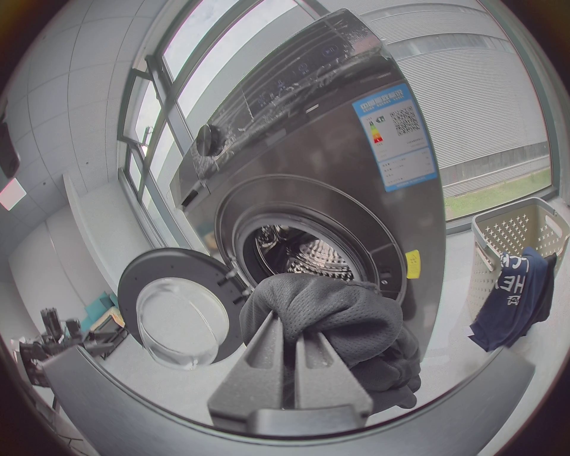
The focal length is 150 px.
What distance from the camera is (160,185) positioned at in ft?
6.63

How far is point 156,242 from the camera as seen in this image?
116.46 inches

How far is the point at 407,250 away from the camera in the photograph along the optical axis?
0.612ft

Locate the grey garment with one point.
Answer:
[333,314]

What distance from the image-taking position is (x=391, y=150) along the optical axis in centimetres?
14.3

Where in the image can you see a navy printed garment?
[517,299]

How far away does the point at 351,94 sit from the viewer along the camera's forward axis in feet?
0.43

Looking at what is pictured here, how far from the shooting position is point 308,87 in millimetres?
140

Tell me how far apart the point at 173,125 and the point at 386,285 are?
190.7 cm

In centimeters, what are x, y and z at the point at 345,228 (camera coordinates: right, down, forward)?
(9.1, 0.2, 22.6)

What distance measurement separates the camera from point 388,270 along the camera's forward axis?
219 millimetres

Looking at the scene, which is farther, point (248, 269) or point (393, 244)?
point (248, 269)

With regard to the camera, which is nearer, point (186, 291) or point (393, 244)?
point (393, 244)

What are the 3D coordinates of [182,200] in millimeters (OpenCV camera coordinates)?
(-293, -76, 388)

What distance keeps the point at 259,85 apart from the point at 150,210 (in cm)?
397.1

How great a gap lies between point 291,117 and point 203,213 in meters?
0.33

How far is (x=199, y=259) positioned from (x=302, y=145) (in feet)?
1.27

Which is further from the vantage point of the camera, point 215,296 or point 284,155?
point 215,296

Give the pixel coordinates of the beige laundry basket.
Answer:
(523, 229)

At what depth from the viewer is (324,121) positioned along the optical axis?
0.16 metres
